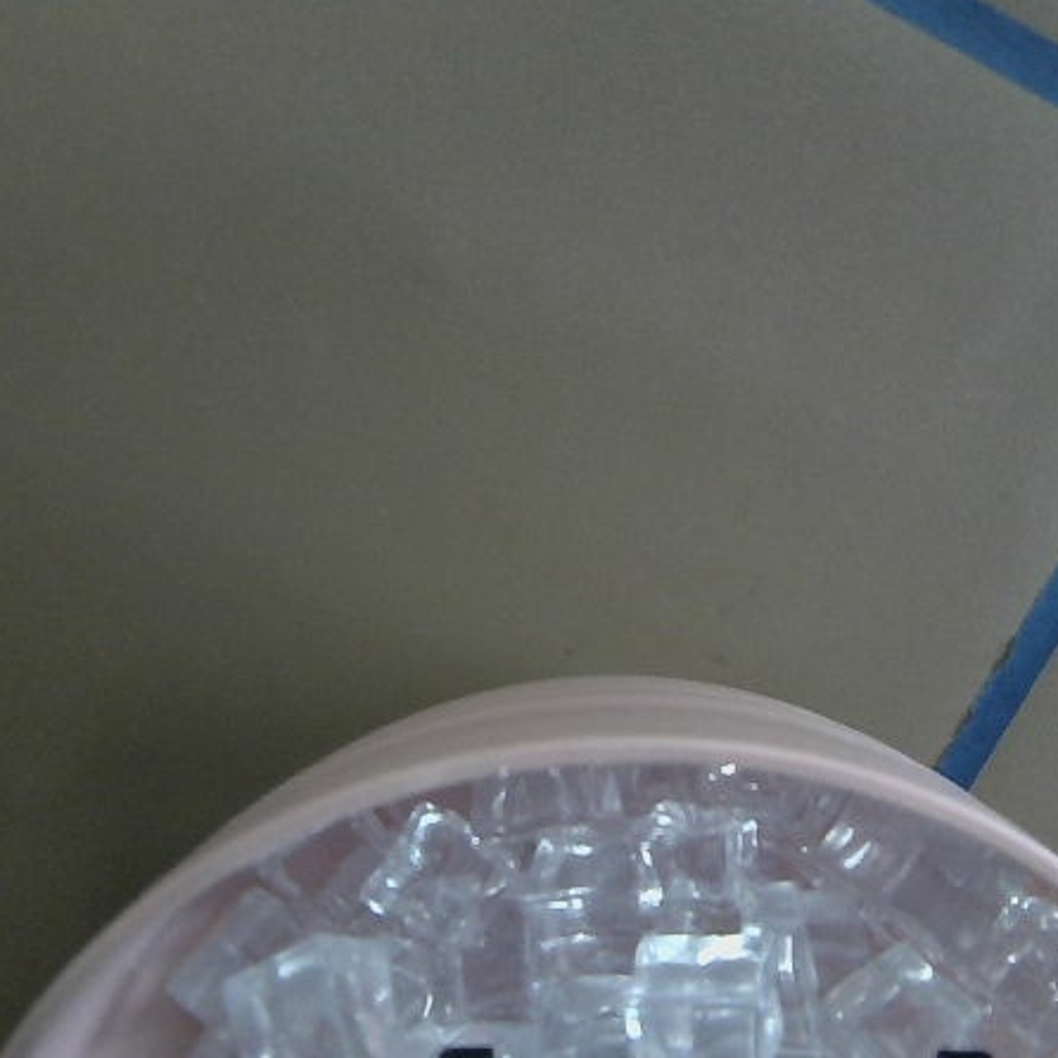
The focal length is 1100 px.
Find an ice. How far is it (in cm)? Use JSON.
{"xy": [703, 1016], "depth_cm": 18.6}
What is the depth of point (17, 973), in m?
0.25
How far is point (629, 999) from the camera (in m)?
0.19
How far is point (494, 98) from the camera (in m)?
0.22
